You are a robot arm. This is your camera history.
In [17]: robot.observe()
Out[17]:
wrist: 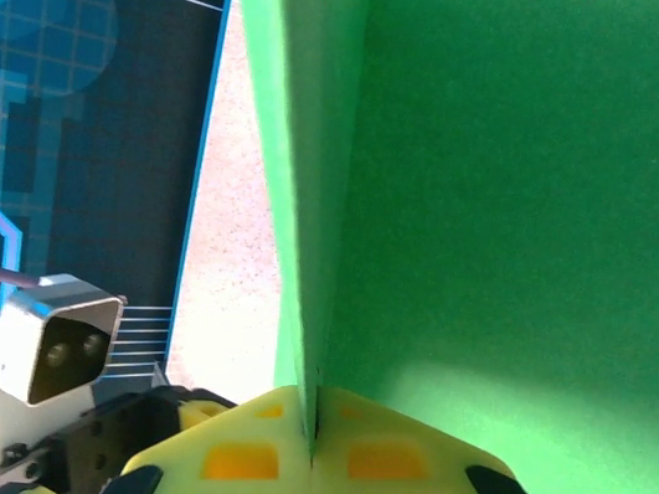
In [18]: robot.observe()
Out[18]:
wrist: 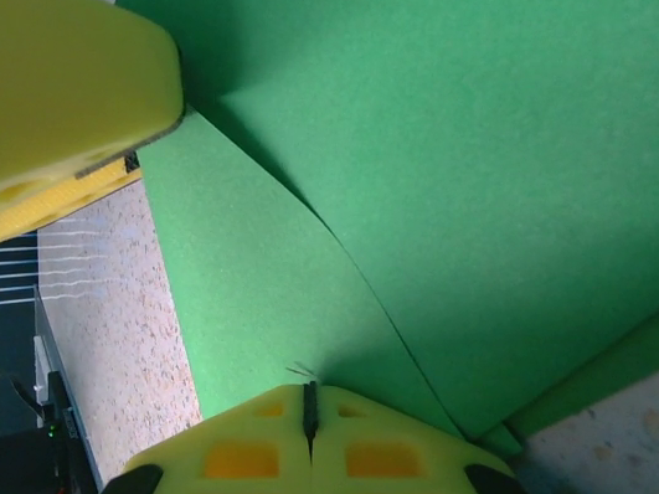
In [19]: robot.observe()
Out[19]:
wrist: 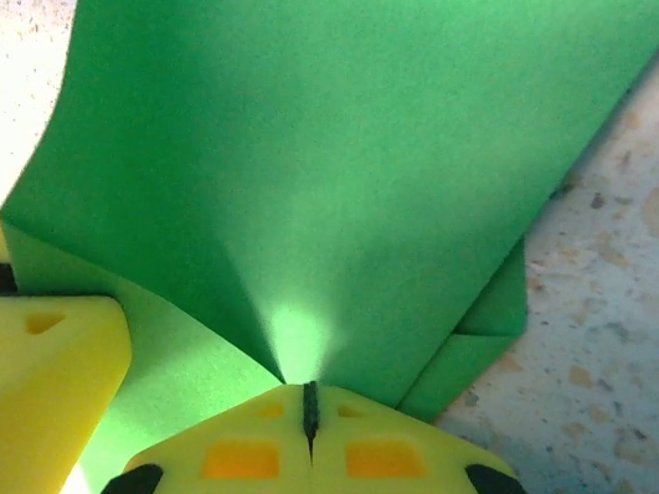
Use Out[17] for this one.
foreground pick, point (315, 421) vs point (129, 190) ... point (315, 421)
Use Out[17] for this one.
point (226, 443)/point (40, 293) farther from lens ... point (40, 293)
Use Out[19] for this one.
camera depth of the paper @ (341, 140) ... 7.7 centimeters
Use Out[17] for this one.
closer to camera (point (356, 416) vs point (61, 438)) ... point (356, 416)
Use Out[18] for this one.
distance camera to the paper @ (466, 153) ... 6.5 centimeters
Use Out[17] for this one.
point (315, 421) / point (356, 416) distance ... 0.7 centimeters
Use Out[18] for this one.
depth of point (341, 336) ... 8.7 centimeters
